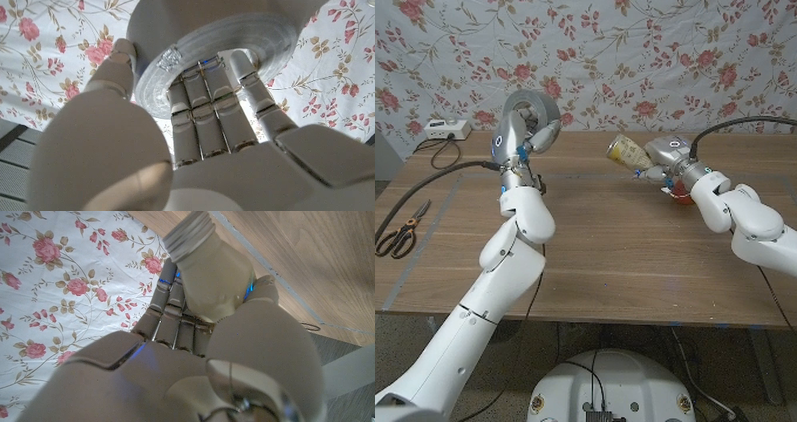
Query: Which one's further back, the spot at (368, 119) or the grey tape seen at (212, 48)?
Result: the spot at (368, 119)
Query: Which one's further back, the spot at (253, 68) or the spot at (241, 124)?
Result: the spot at (253, 68)
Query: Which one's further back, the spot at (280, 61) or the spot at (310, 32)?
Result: the spot at (310, 32)
